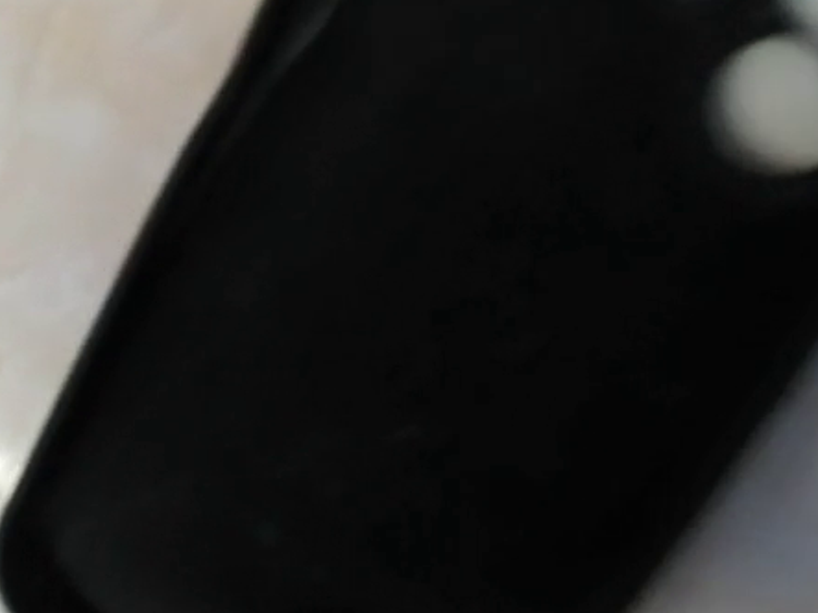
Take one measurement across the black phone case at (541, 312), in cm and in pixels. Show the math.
True size ≈ 8.3 cm
Edge pixels: (199, 132), (758, 426)
Size in pixels = √((758 - 199)² + (426 - 132)²) = 632 px
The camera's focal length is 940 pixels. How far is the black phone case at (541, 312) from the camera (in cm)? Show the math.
Depth = focal length × true size / size in pixels = 940 × 8.3 / 632 = 12.3 cm
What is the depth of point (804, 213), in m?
0.102
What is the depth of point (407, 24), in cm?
11.8
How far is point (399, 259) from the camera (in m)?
0.119
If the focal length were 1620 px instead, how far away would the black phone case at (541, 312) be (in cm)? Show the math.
Depth = focal length × true size / size in pixels = 1620 × 8.3 / 632 = 21.3 cm
